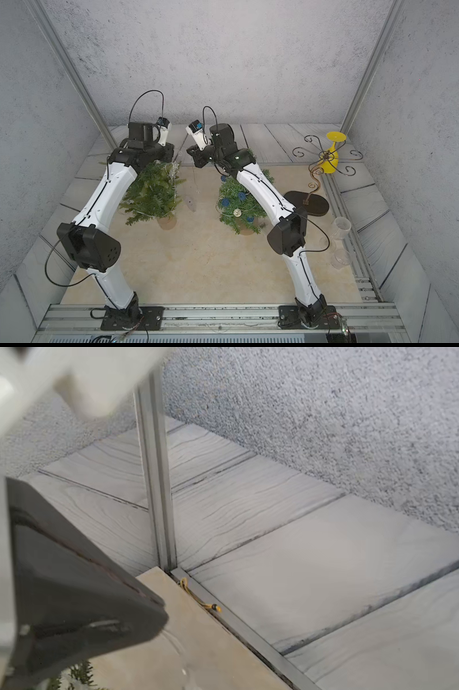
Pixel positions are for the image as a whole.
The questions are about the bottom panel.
- What's the distance to the spot at pixel <374, 354> from the camera position?
- About 39 centimeters.
- How far is the spot at pixel <415, 554> from the spot at pixel <443, 579>?
- About 3 centimeters.
- What's the range from the camera to the spot at pixel <443, 579>?
- About 39 centimeters.
- The spot at pixel <351, 402> is it farther from camera than the spot at pixel <192, 516>? Answer yes or no.
- No.
- Let me know how far beyond the spot at pixel <159, 601> the spot at pixel <364, 393> sits along the viewing direction.
- About 29 centimeters.
- The spot at pixel <415, 554> — depth?
- About 40 centimeters.
- So how far is the spot at pixel <374, 354> from the spot at pixel <192, 516>?
- About 29 centimeters.
